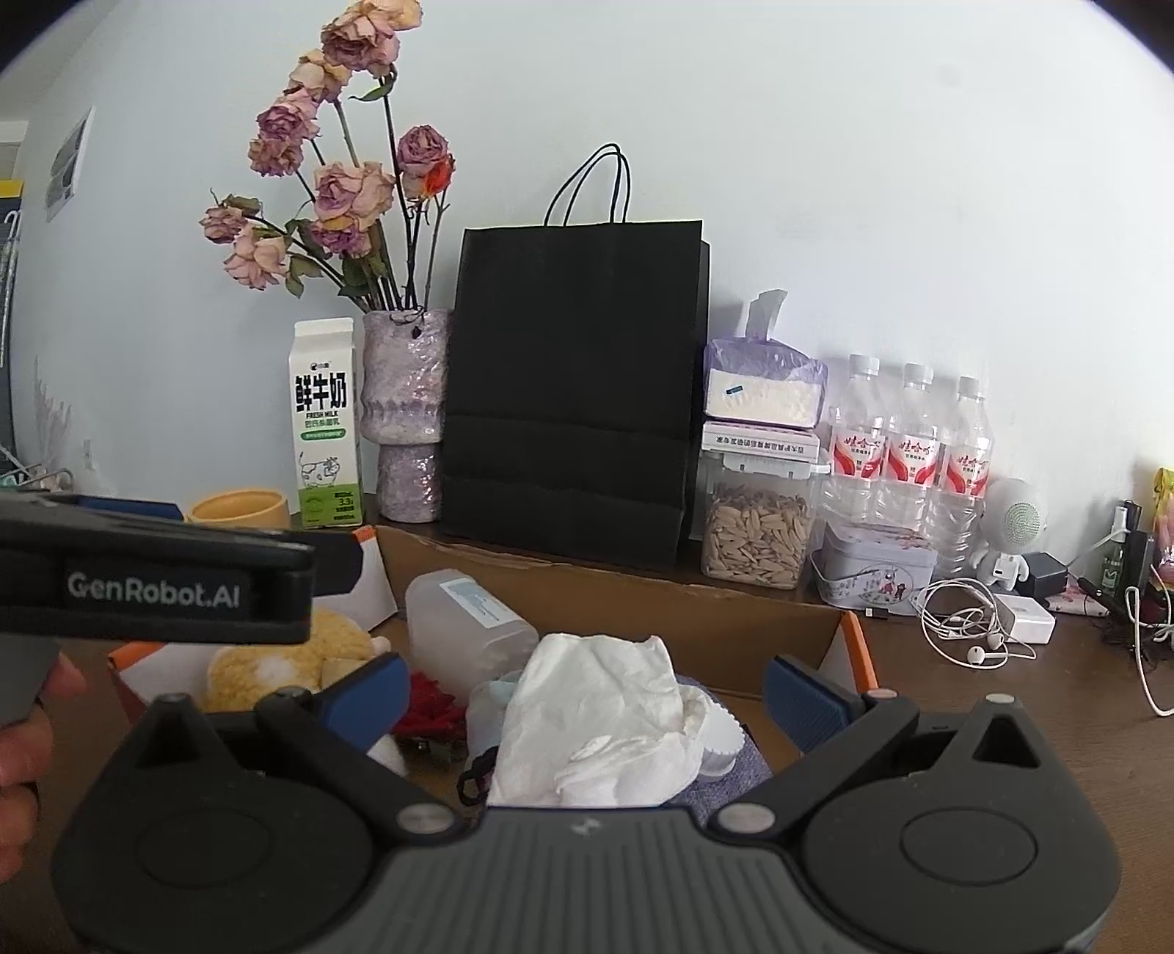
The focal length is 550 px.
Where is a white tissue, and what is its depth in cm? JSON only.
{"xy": [601, 726], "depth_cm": 18.9}
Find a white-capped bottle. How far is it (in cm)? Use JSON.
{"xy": [915, 428], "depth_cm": 47.7}
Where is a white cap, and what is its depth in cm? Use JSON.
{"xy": [862, 362], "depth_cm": 47.9}
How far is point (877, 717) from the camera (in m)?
0.08
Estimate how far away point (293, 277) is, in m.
0.49
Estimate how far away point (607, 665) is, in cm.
22.8
